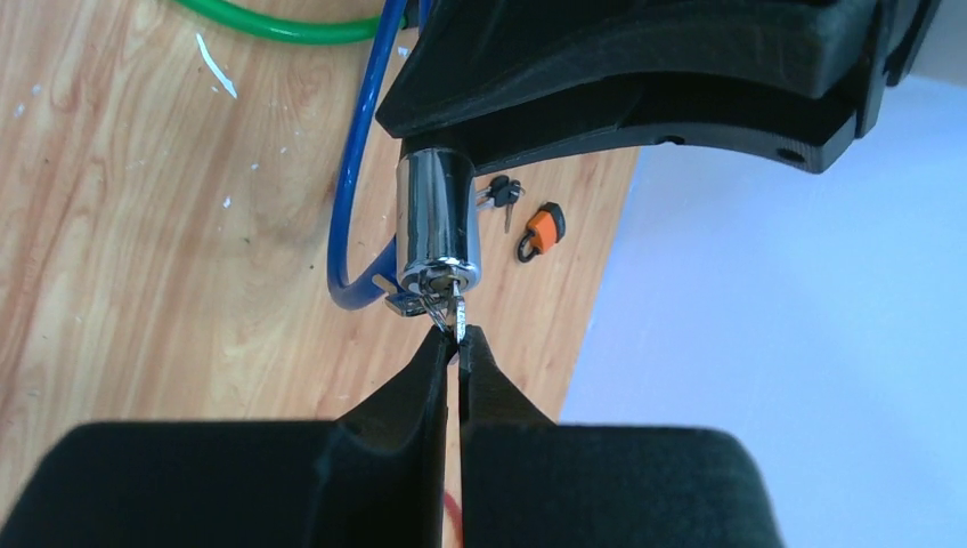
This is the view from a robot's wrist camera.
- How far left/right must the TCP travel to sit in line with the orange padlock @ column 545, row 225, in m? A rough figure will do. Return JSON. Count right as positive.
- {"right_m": 0.08}
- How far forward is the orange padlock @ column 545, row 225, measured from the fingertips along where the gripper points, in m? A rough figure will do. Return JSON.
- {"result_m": 0.30}
